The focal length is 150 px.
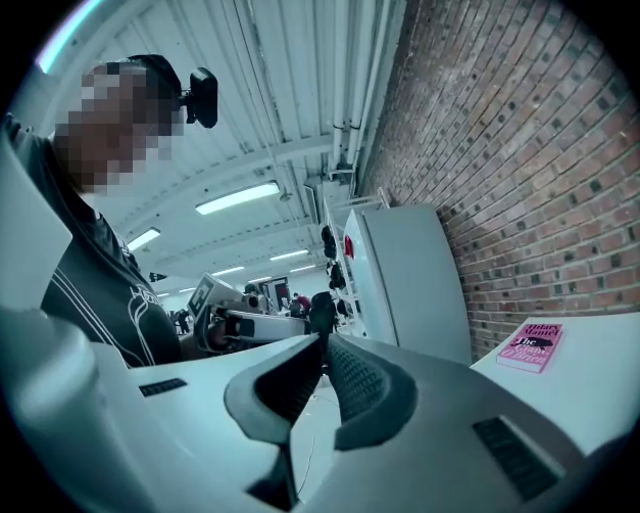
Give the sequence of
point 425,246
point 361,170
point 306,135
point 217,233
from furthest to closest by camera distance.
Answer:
1. point 217,233
2. point 361,170
3. point 306,135
4. point 425,246

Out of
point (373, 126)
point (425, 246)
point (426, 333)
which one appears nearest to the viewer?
point (426, 333)

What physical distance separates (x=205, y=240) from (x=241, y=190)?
105.76 inches

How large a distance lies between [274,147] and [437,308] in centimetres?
240.4

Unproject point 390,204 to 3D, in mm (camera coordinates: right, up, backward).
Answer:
(810, 600, -1634)

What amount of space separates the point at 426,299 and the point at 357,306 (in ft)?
2.30

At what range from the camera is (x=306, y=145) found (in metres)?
1.75

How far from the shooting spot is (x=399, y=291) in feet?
2.52

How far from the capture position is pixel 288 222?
3.85 metres

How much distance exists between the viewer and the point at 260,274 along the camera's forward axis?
14.415 feet

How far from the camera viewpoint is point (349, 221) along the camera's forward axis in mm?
995

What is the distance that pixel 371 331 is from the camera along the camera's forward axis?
3.382 ft

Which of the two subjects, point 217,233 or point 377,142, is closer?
point 377,142

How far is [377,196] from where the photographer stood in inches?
63.52

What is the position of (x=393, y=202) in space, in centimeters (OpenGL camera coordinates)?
(81.3, 60.0, -155.9)

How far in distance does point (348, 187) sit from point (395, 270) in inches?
80.38

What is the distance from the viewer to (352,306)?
1.30 m

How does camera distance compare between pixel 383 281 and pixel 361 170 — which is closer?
pixel 383 281

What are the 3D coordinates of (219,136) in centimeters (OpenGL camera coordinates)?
(-124.1, 148.3, -143.7)

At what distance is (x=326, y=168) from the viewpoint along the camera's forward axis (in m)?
2.39

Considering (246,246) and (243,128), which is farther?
(246,246)

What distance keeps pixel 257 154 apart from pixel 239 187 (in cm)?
80.2

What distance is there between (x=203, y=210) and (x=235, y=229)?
166.2cm
